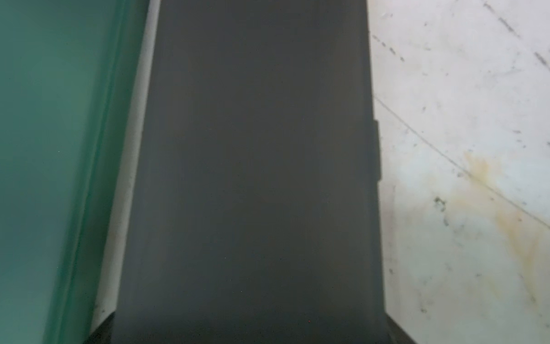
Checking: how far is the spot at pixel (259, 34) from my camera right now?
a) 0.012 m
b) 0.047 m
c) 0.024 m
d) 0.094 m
d
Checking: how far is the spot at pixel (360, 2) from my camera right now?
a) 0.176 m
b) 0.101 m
b
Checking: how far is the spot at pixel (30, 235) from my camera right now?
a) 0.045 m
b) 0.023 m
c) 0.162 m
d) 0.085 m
d
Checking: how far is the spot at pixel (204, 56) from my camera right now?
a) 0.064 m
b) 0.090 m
b
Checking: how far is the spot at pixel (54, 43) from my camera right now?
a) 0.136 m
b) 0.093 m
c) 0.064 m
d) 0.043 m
b
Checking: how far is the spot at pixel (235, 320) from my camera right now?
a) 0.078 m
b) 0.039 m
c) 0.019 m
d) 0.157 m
a
